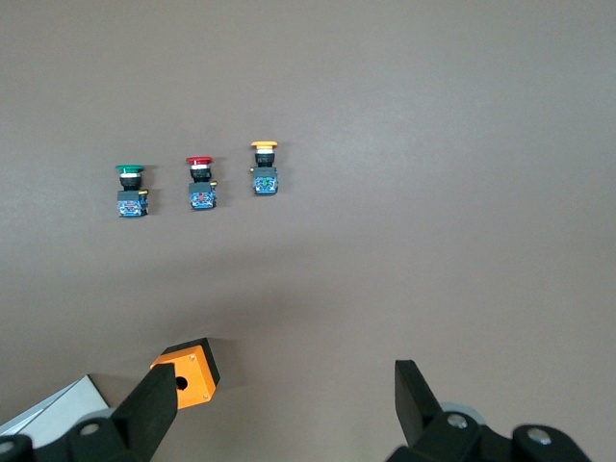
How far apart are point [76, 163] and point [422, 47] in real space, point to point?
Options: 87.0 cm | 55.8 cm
55.8 cm
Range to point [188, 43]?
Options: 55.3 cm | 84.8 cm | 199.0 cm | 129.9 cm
55.3 cm
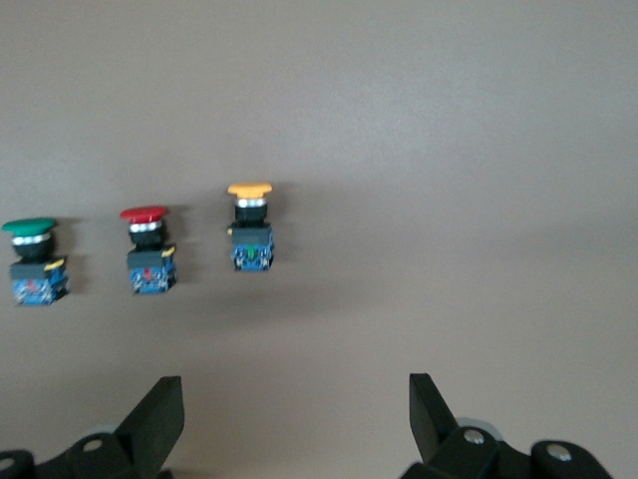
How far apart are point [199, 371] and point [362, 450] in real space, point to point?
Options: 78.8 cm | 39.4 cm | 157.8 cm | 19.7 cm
19.7 cm
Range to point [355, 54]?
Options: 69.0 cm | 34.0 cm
34.0 cm
